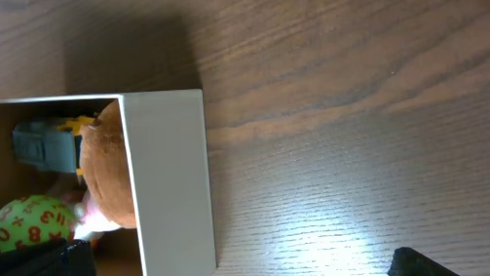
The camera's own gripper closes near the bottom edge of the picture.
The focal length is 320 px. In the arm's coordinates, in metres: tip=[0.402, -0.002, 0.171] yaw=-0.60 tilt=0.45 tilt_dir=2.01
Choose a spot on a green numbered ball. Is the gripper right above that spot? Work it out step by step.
Green numbered ball: pixel (35, 220)
Spot straight below the gripper: (326, 153)
Error right in the picture ≈ -0.239 m
Error up in the picture ≈ -0.064 m
Picture right, in the arm's axes = (cos(yaw), sin(yaw)) = (cos(-0.60), sin(-0.60)) = (0.825, -0.565)
Picture up, in the arm's axes = (-sin(yaw), cos(yaw)) = (0.565, 0.825)
Move = error right · picture right + error up · picture up = -0.239 · (0.825, -0.565) + (-0.064) · (0.565, 0.825) = (-0.233, 0.082) m
Goal = tip + move = (0.402, -0.002) + (-0.233, 0.082) = (0.169, 0.080) m
Distance to move = √((-0.233)² + 0.082²) = 0.247 m
Lined up (within 0.02 m)? 0.247 ≥ 0.02, so no
